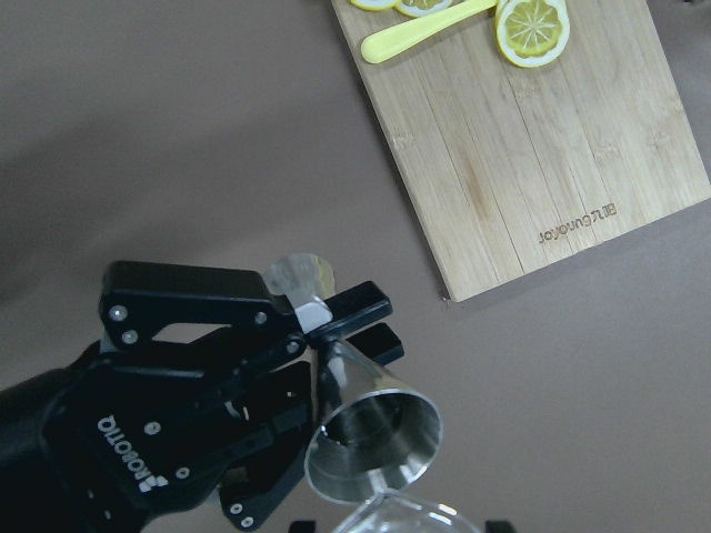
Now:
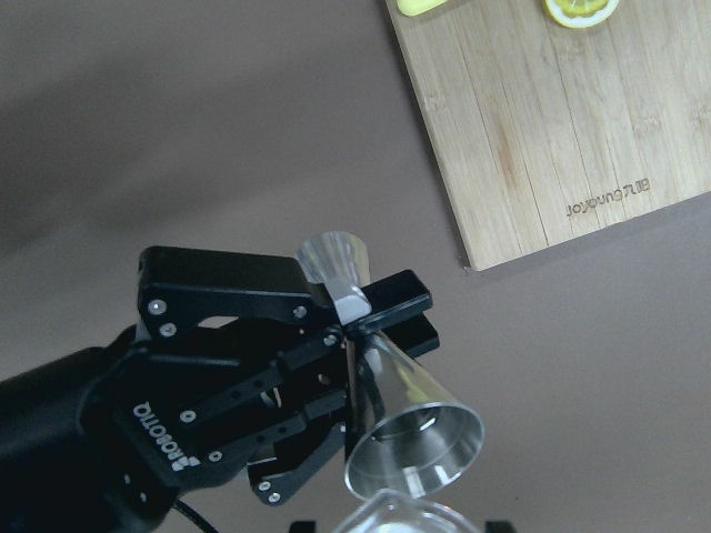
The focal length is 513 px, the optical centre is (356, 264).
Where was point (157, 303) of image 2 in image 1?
[118, 309]
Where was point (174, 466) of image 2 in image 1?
[142, 487]
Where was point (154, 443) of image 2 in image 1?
[121, 461]
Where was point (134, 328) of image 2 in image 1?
[99, 342]
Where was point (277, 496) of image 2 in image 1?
[250, 521]
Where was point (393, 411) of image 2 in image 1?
[349, 400]
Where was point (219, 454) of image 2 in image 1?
[186, 471]
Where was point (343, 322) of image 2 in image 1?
[305, 330]
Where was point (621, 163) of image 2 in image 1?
[586, 190]
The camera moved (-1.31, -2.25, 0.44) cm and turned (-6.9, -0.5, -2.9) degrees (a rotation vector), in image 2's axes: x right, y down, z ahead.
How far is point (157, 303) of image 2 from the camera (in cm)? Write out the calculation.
Same point in image 1: (118, 309)
Lens distortion: small
Corrected for the turn = (118, 309) rotated by (6.9, 0.5, 2.9) degrees = (123, 235)
Parallax in y = 235 - 303 = -68 px
Pixels from centre = 235 - 264 = -29 px
Depth = (focal length · move down - pixels from centre · move ahead) / parallax = (513 · (-2.25) - (-29) · 0.44) / (-68) = (-1154.25 - (-12.76)) / (-68) = -1141.49 / (-68) = 16.8 cm
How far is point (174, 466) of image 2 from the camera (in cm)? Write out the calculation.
Same point in image 1: (142, 487)
Lens distortion: small
Corrected for the turn = (142, 487) rotated by (6.9, 0.5, 2.9) degrees = (147, 406)
Parallax in y = 406 - 466 = -60 px
Pixels from centre = 406 - 264 = 142 px
Depth = (focal length · move down - pixels from centre · move ahead) / parallax = (513 · (-2.25) - 142 · 0.44) / (-60) = (-1154.25 - 62.48) / (-60) = -1216.73 / (-60) = 20.3 cm
